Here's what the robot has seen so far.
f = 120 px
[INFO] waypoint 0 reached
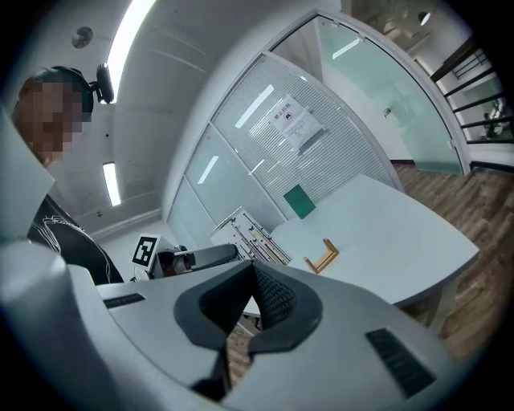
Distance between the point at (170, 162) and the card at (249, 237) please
2.96m
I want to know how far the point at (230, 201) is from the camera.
1.71m
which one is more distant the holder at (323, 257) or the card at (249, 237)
the holder
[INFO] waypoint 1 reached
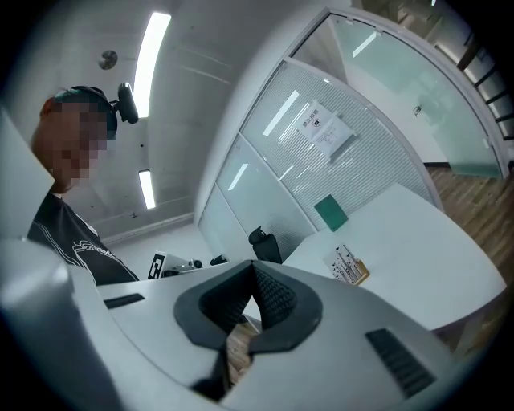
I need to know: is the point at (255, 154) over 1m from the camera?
yes
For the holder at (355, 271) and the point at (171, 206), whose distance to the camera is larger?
the point at (171, 206)
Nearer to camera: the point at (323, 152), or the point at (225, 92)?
the point at (323, 152)
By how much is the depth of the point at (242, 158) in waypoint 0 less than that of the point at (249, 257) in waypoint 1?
0.81m
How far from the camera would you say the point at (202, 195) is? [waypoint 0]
2.00m
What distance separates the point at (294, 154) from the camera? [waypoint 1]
1.20m
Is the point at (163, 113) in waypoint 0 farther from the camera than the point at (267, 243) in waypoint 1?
yes
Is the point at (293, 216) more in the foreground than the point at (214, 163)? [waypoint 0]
yes
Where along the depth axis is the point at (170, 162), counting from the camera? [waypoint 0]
2.30m
